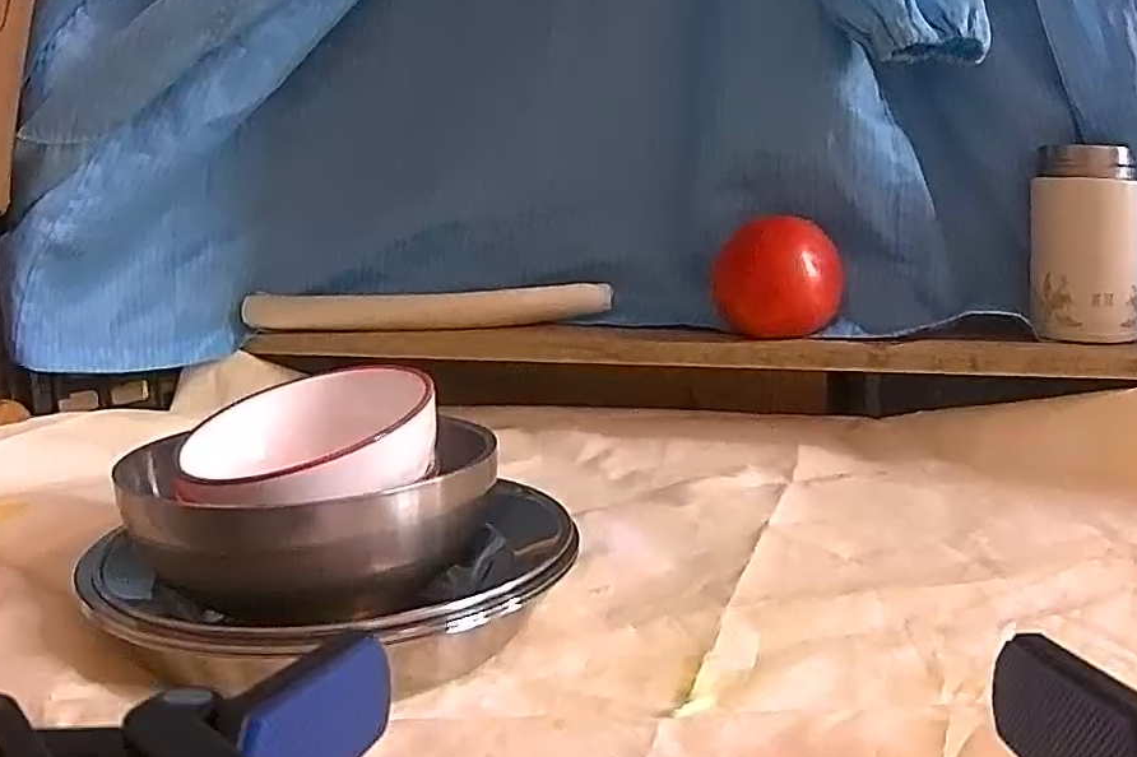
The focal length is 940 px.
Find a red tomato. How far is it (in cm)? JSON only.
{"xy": [779, 277], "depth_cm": 49.6}
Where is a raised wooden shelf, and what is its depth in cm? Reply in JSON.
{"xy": [808, 351], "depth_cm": 49.3}
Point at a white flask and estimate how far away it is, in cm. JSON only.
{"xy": [1089, 249], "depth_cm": 47.7}
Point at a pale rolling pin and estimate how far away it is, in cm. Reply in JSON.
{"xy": [426, 309], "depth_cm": 55.8}
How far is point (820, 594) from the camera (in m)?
0.32
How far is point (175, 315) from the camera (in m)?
0.53
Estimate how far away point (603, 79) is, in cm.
57.2
